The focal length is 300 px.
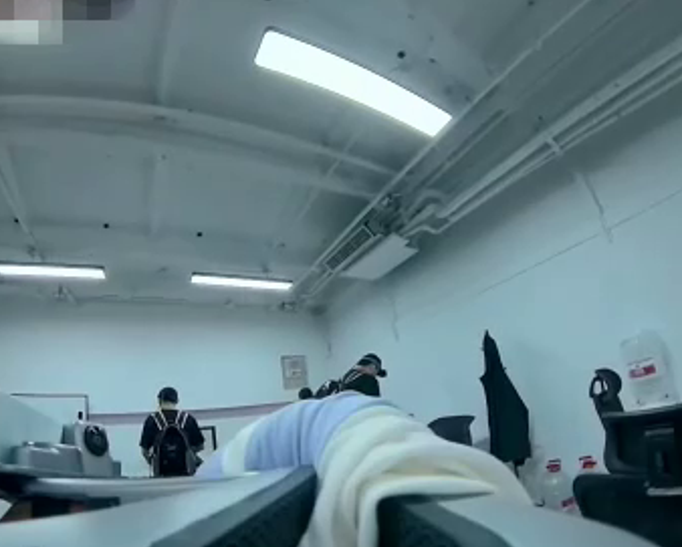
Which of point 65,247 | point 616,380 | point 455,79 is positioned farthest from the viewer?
point 65,247

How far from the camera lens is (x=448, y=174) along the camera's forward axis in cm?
292.7

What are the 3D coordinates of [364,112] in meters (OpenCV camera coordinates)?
(0.195, -1.382, 2.475)

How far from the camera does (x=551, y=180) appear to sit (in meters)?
2.265

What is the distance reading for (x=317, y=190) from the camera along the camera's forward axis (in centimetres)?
294.6

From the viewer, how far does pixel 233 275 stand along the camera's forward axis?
10.679 ft

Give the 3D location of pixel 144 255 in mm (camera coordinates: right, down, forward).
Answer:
(-2141, -243, 2995)

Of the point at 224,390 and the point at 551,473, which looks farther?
the point at 224,390

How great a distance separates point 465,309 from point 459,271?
0.408 m

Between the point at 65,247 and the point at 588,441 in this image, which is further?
the point at 65,247

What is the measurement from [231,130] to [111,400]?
3.383m

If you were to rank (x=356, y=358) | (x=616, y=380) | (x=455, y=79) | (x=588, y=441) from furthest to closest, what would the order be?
(x=356, y=358) → (x=455, y=79) → (x=588, y=441) → (x=616, y=380)

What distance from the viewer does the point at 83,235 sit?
2710 millimetres

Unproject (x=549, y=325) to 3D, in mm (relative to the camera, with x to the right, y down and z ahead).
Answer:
(1683, 384, 2133)

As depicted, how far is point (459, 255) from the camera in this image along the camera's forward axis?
10.016 ft

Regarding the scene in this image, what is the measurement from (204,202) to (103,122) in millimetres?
1242

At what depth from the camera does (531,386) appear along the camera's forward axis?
215.1 cm

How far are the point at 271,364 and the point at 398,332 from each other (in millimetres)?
1981

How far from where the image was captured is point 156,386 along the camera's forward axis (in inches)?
131.92

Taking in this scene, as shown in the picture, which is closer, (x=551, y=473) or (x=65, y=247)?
(x=551, y=473)

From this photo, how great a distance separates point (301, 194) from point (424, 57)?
1725 mm

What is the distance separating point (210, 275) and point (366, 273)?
1.789 m

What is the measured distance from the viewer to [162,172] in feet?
8.006
